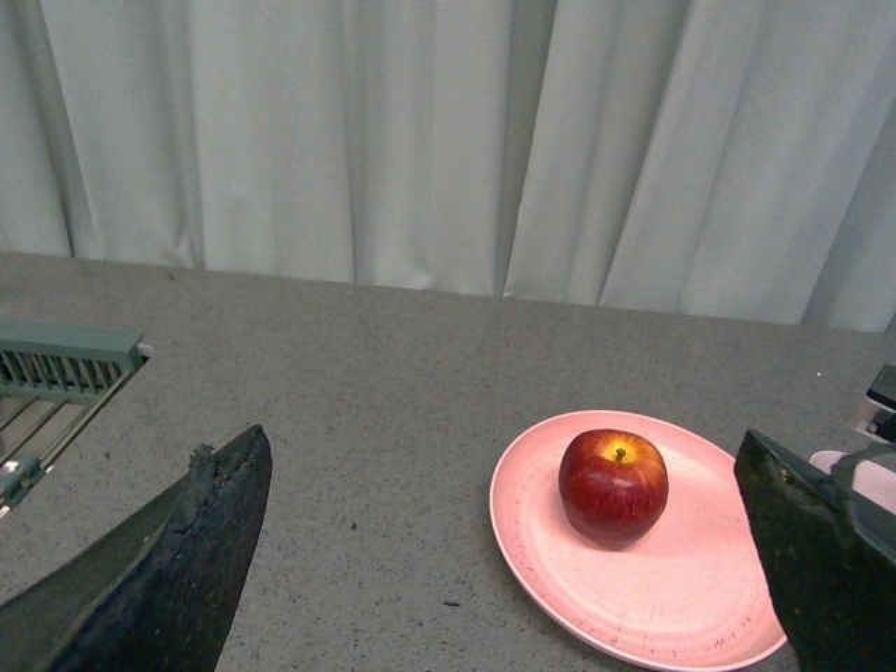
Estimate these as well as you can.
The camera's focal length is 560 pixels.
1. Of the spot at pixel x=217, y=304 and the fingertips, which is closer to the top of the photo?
The spot at pixel x=217, y=304
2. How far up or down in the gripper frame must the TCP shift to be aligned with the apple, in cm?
20.2cm down
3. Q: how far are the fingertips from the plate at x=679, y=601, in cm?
Approximately 35.6cm
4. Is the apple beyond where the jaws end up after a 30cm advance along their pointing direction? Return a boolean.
False
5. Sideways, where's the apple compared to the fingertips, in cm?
10.4cm right
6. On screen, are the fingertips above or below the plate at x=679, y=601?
Above
